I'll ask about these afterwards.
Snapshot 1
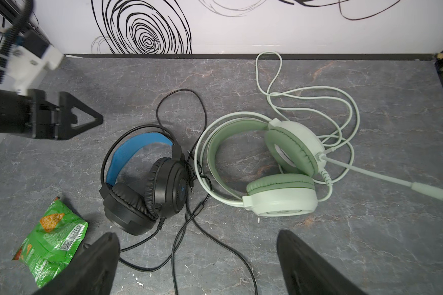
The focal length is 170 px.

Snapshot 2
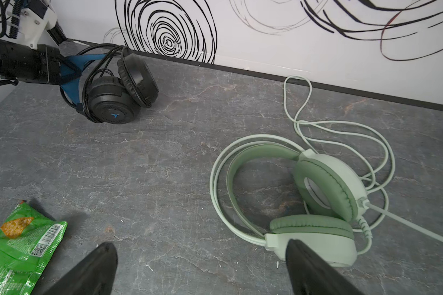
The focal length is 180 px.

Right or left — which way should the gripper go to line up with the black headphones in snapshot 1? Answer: left
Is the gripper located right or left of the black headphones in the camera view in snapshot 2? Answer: right
